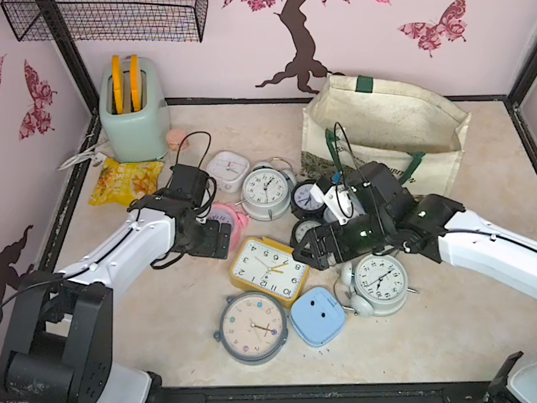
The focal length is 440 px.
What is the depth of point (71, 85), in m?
1.17
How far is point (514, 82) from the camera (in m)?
1.25
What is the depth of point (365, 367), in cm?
80.7
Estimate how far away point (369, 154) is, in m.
0.86
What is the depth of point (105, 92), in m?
1.03
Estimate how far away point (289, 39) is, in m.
1.14
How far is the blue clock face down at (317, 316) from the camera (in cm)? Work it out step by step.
Real size: about 9.3 cm
Endpoints: (299, 298), (335, 334)
Size in pixels = sqrt((335 - 299)^2 + (334 - 298)^2) = 51 px
Depth = focal length * real size / size in pixels = 440 * 9.3 / 51 = 80.2 cm
